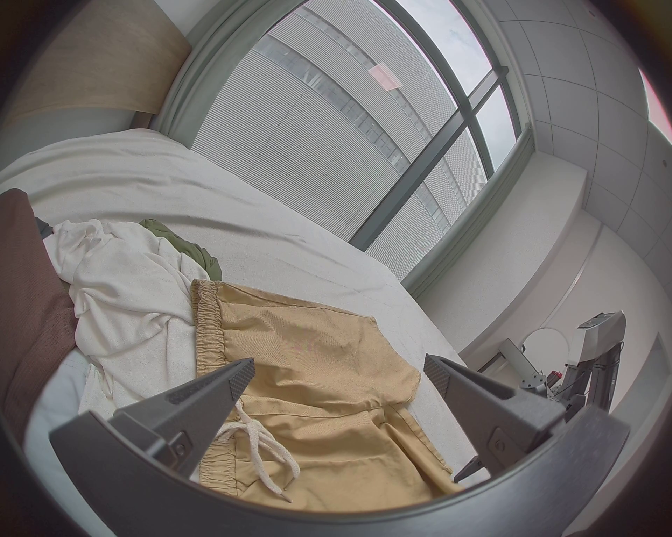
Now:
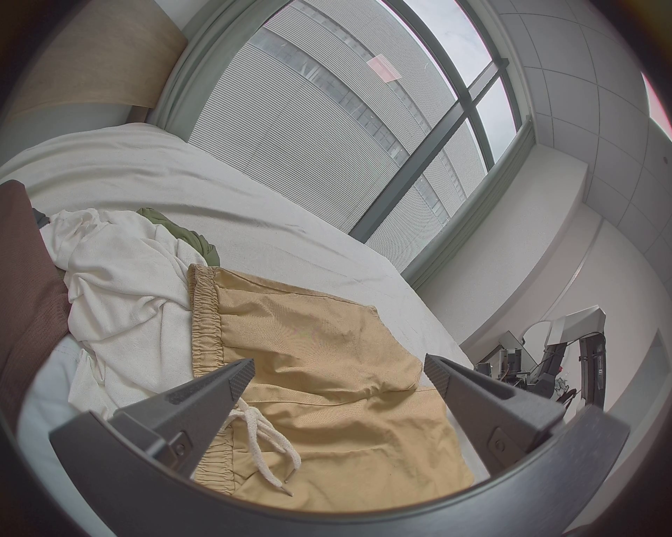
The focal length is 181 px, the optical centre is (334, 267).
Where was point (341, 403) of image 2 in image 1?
[341, 415]
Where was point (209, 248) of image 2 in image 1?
[211, 261]
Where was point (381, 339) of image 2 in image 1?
[379, 351]
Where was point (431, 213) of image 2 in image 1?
[431, 220]
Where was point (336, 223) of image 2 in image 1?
[337, 232]
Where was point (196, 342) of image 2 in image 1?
[201, 357]
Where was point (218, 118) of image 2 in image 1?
[221, 126]
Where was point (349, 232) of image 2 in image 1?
[349, 240]
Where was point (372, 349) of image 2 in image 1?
[370, 360]
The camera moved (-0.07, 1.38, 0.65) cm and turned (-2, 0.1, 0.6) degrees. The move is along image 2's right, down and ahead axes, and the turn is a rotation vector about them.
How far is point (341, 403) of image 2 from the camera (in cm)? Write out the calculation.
Match in image 1: (341, 415)
Lens distortion: too large to triangulate
Estimated depth ≈ 19.7 cm
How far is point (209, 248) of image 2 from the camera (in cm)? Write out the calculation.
Match in image 1: (211, 261)
Lens distortion: too large to triangulate
Estimated depth ≈ 25.0 cm
